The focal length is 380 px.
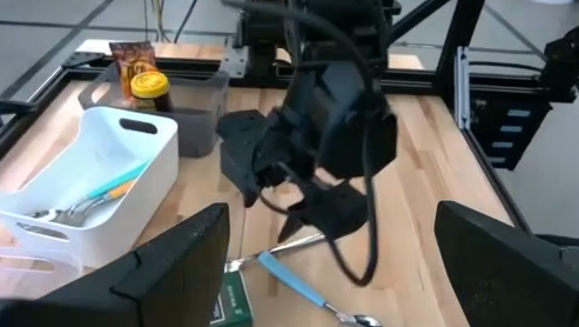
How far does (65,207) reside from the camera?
48.2cm

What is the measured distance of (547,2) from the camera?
351.4 centimetres

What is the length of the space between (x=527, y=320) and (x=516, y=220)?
0.508 meters

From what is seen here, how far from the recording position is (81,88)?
2.309 ft

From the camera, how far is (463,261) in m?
0.092

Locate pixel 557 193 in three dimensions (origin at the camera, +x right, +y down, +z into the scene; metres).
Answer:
(1.194, 0.134, 1.658)

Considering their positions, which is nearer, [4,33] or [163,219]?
[163,219]

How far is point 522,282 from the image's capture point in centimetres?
7.1

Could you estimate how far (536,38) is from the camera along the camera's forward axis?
2.902 m

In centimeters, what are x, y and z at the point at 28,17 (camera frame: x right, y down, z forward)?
(-209.6, -117.7, 304.7)

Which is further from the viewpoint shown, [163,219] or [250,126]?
[163,219]

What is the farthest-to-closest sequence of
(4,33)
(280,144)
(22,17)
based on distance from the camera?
(22,17)
(4,33)
(280,144)

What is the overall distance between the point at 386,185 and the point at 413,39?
2.455 meters

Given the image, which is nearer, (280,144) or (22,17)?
(280,144)

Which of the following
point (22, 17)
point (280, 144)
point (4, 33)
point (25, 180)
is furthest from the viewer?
point (22, 17)

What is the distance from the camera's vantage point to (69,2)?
3298 millimetres

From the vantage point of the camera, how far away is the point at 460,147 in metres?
0.623

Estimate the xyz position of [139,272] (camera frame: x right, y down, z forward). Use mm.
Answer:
(-26, 19, 67)

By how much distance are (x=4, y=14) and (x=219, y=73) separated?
344.4 cm

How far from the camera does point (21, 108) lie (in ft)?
1.987

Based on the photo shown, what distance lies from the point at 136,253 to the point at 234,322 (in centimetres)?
31.5

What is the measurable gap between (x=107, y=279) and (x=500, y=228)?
0.081m

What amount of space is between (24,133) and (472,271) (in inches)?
27.20
